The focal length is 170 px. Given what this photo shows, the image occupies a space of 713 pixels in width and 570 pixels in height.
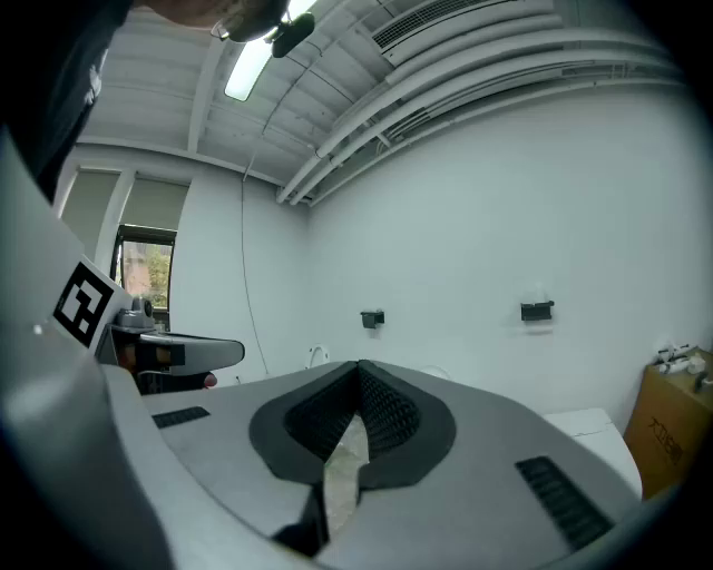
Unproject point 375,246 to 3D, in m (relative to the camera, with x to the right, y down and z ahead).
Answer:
(0.167, -0.311, 1.463)

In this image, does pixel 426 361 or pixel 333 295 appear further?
pixel 333 295

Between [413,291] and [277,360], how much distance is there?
1695 mm

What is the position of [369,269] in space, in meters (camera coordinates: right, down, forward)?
(0.110, -0.107, 1.500)

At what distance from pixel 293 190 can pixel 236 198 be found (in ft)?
2.445

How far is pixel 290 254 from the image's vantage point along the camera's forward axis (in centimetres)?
207.9

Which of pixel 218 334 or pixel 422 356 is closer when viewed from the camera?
pixel 422 356

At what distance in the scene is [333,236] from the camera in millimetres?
1877

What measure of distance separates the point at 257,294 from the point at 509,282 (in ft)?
7.312

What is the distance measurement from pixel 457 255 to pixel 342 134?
1.306 metres

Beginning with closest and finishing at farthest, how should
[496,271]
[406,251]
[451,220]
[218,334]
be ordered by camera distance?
1. [496,271]
2. [451,220]
3. [406,251]
4. [218,334]

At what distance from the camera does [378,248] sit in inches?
56.91

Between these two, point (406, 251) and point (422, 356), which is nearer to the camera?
point (422, 356)

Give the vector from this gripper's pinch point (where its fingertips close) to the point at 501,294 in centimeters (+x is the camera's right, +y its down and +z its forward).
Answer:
(84.3, 1.9, 69.7)

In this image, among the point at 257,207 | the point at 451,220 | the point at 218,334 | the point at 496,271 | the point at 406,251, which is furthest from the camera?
the point at 257,207

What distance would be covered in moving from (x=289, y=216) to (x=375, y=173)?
1285 mm

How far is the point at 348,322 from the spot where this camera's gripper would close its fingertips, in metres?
1.593

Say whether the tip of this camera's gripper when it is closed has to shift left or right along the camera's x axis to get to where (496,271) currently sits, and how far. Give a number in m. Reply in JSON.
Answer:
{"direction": "right", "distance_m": 0.824}

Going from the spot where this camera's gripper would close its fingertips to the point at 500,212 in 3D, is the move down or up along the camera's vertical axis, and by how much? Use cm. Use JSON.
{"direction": "up", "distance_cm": 47.7}

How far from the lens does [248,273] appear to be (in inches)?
67.80

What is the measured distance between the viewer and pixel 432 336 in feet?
3.551

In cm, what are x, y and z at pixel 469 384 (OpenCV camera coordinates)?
(72.3, 66.1, 87.3)

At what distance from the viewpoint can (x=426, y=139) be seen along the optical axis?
3.689ft

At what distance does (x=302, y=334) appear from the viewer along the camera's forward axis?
202.8cm

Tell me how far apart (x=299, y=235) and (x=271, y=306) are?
1006mm

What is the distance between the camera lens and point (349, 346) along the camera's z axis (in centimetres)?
163.7

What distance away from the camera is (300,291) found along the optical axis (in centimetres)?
210.5
